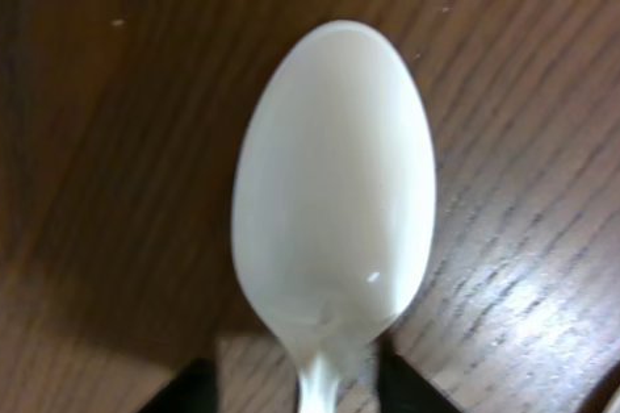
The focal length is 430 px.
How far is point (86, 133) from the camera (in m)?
0.08
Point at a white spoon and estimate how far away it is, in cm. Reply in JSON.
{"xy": [335, 211], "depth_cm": 8.2}
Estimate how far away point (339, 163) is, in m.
0.08
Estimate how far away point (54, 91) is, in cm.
7.8
